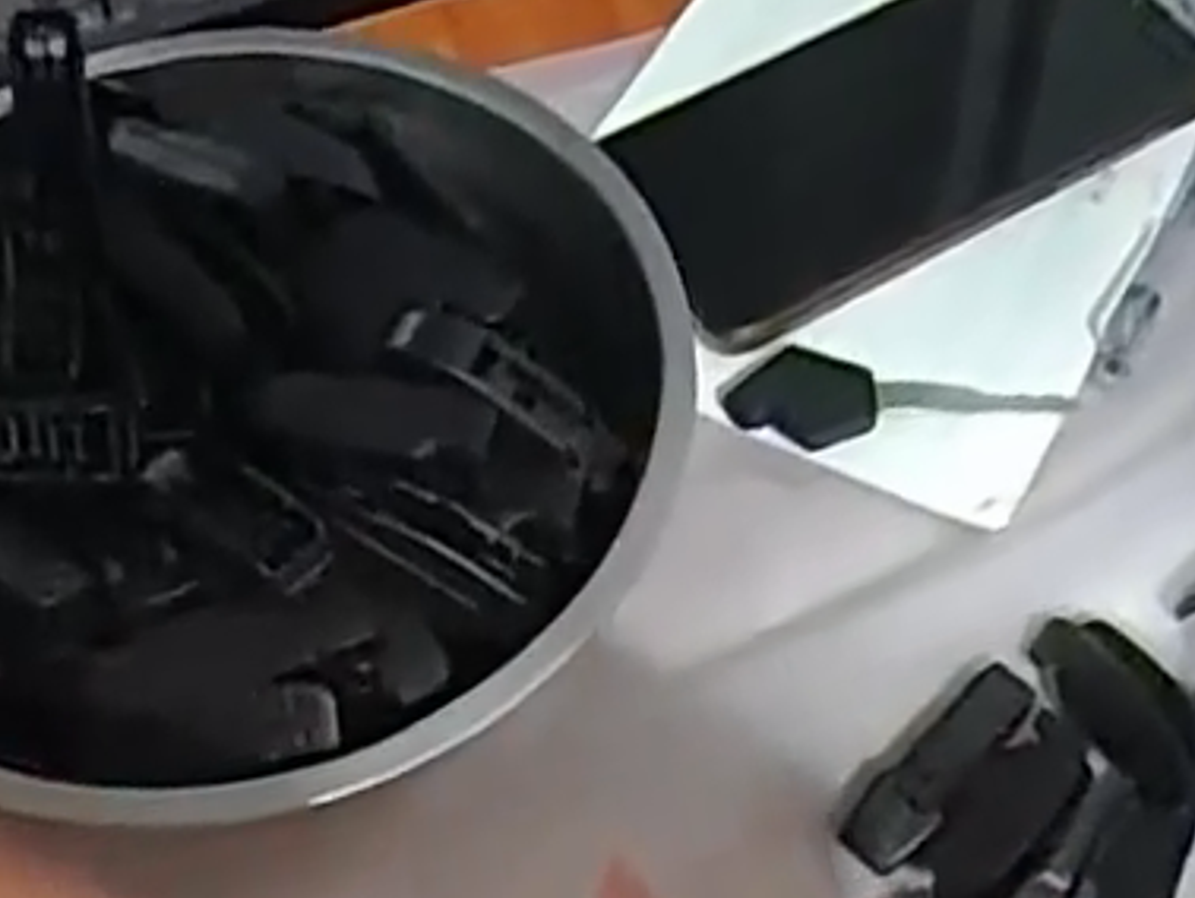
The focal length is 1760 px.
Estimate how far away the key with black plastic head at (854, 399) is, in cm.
43.0
